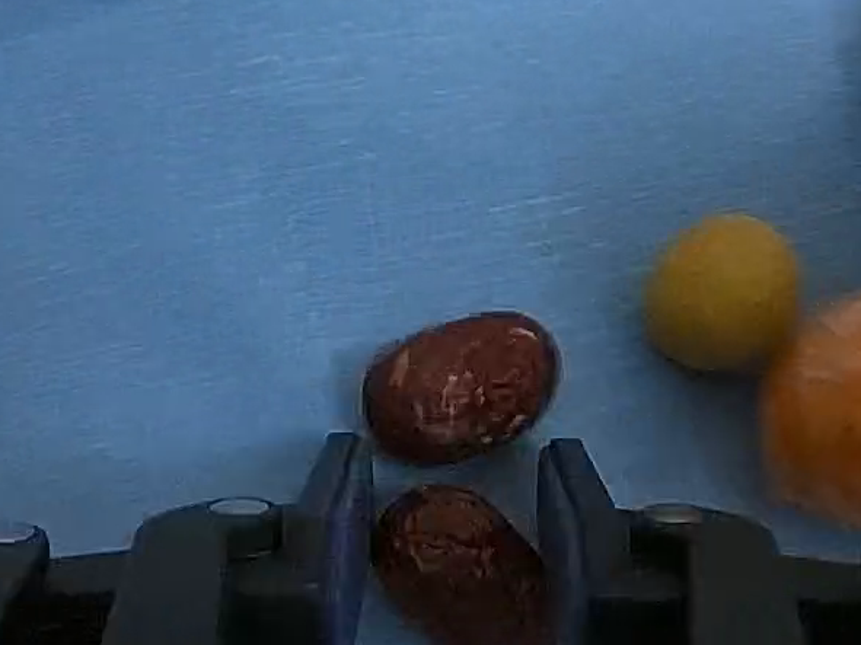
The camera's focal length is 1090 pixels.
Input: For a two-finger grasp, how wide is the fruit near x=723, y=287?
Output: About 2.6 cm.
Input: Between the fruit near x=723, y=287 and the wrinkled dark brown date near x=464, y=577, which is further from where the shot was taken?
Output: The fruit.
